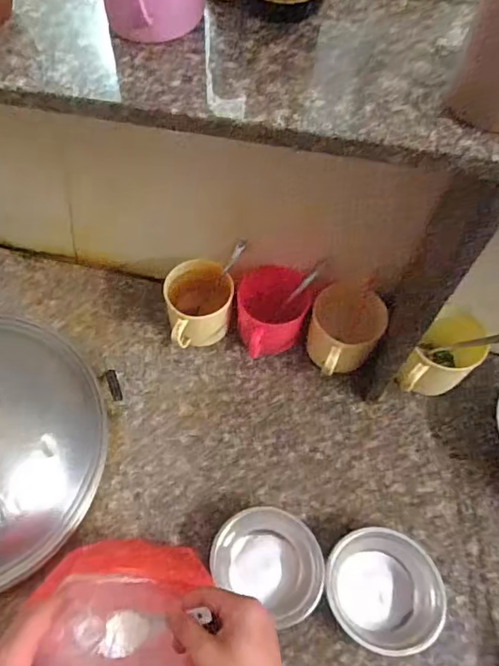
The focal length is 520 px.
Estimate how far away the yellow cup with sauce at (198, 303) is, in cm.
76.2
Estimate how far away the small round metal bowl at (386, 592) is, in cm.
59.8
